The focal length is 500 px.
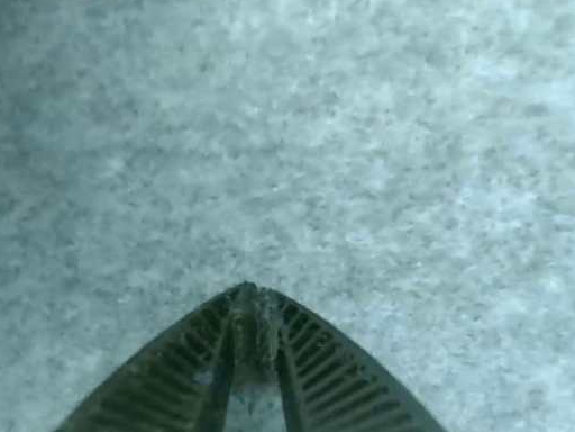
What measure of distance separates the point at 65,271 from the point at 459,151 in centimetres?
9.6

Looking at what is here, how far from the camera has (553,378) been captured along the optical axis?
11.7cm

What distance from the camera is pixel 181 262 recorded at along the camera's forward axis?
120 millimetres

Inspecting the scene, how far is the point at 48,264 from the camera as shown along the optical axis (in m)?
0.12

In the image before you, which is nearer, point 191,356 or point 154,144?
point 191,356

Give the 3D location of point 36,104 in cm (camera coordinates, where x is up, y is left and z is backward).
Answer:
(2.6, 5.9, -12.0)

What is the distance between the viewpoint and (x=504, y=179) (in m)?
0.12

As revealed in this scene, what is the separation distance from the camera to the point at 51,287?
0.12 m

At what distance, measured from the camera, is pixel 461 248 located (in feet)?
0.39

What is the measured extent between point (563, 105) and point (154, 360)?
0.10m

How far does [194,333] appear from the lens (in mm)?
100

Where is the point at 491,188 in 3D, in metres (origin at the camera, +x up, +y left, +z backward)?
(0.006, -0.047, -0.117)

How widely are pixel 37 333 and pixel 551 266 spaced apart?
121 mm

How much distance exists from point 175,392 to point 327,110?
0.07 metres

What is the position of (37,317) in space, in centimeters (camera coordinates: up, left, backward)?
(-2.4, 5.9, -12.1)

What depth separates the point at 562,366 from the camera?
0.12 m

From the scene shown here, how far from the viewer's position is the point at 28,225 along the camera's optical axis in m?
0.12

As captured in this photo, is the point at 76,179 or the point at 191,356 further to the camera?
the point at 76,179

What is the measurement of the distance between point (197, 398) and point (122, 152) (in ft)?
0.20

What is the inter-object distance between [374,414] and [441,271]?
1.71 inches

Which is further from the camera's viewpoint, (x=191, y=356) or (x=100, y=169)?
(x=100, y=169)
